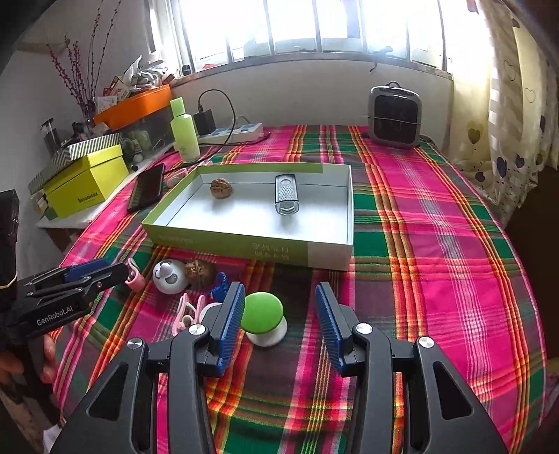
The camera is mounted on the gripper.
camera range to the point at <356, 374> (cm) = 6
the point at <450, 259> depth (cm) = 18
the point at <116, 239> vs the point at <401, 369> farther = point at <116, 239>
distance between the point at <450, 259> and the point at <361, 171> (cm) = 20
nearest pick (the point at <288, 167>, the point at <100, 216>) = point at <288, 167>
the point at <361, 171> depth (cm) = 32
